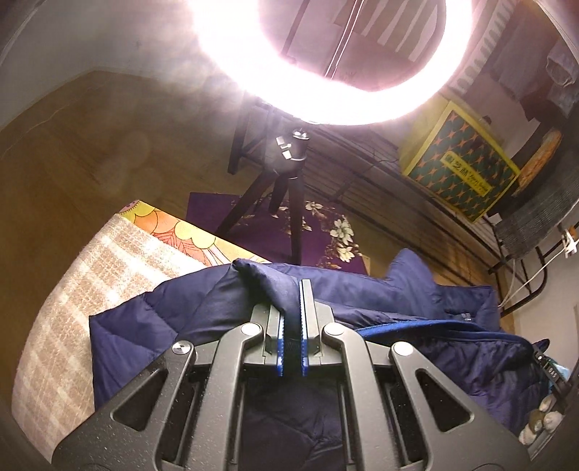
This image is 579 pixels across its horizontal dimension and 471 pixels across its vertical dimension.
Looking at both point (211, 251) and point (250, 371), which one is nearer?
point (250, 371)

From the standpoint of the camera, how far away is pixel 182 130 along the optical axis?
73.4cm

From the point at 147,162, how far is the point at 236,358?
0.747 m

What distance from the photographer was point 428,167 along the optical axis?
0.501 m

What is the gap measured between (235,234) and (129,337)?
0.878ft

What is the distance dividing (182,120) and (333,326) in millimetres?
975

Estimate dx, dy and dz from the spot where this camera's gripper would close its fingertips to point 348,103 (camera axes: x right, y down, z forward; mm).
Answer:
(46, -135, 21)

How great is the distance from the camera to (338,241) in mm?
403

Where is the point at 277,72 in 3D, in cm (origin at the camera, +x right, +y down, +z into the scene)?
(-0.9, -10.8, 12.4)

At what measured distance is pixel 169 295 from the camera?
138 millimetres

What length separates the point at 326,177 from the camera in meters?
0.782

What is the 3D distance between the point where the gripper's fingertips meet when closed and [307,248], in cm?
24.2

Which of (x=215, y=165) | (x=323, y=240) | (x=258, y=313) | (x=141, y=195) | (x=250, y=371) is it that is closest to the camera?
(x=250, y=371)

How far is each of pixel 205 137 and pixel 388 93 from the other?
755mm

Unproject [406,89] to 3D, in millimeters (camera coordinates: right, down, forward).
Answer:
(102, -124, 148)

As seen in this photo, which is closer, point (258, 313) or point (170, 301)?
point (258, 313)

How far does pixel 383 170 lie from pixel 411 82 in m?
0.422

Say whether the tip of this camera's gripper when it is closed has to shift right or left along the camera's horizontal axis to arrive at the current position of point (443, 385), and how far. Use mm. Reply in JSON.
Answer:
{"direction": "right", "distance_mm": 48}

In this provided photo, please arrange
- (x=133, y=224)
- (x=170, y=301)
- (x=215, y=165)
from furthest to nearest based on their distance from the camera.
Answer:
(x=215, y=165) → (x=133, y=224) → (x=170, y=301)

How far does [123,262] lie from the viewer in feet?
0.492

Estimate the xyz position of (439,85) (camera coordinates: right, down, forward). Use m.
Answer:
(0.147, -0.144, 0.148)

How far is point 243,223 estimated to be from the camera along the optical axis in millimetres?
388

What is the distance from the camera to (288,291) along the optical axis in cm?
10.6

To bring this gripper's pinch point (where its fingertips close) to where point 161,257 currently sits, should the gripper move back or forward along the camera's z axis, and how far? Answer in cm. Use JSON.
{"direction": "forward", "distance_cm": 3.7}

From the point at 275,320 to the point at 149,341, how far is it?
0.095 meters

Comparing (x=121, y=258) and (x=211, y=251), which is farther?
(x=211, y=251)

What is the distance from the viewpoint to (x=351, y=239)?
1.356 ft
